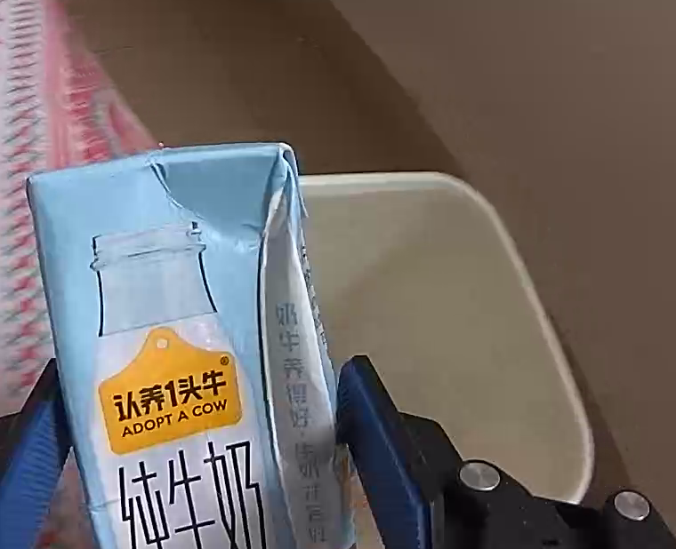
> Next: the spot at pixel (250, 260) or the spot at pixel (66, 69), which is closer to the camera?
the spot at pixel (250, 260)
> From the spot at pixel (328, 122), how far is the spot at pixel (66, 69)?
0.478 m
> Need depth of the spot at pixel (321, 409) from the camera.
0.105 m
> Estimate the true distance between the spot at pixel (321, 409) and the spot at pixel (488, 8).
0.585 m
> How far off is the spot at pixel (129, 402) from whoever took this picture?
0.091 m
